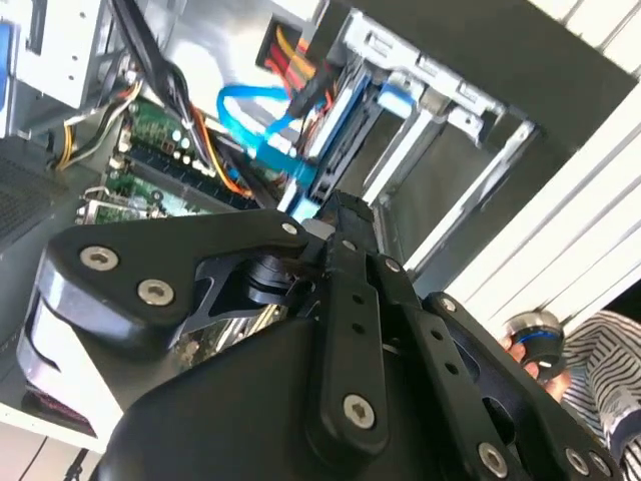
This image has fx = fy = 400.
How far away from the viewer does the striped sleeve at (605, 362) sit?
66.7 centimeters
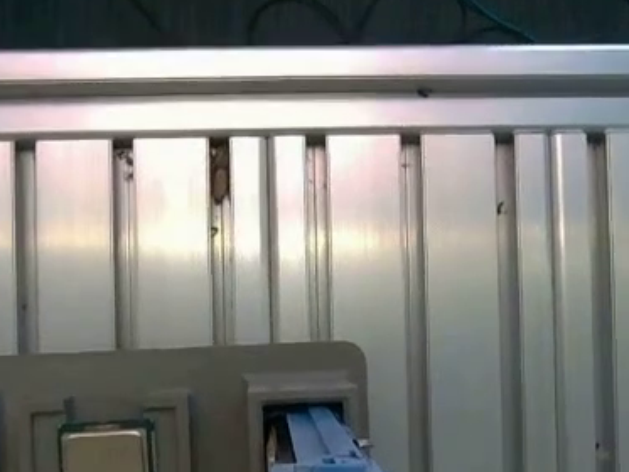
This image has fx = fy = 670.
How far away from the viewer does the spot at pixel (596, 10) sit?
120.9 centimeters
